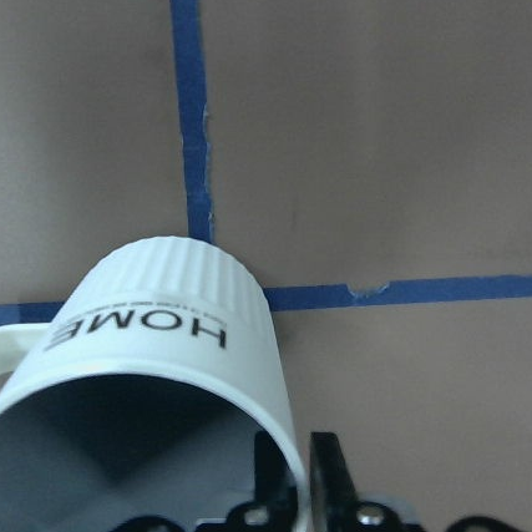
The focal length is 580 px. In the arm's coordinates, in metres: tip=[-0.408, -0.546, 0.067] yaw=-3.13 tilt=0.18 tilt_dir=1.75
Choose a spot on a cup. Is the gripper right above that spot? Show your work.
Cup: at (76, 472)
Going straight down, the gripper lands at: (275, 351)
Gap right in the image: about -0.064 m
Gap up in the image: about -0.008 m
Image right, in the arm's axes = (cos(yaw), sin(yaw)) = (cos(-3.13), sin(-3.13)) = (-1.000, -0.012)
Image up, in the arm's axes = (-sin(yaw), cos(yaw)) = (0.012, -1.000)
Move = gap right * image right + gap up * image up = -0.064 * (-1.000, -0.012) + (-0.008) * (0.012, -1.000) = (0.064, 0.009) m
New position = tip + move = (-0.408, -0.546) + (0.064, 0.009) = (-0.344, -0.537) m
Length of the move = sqrt(0.064^2 + 0.009^2) = 0.065 m
Lined up (within 0.02 m)? 0.065 >= 0.02, so no
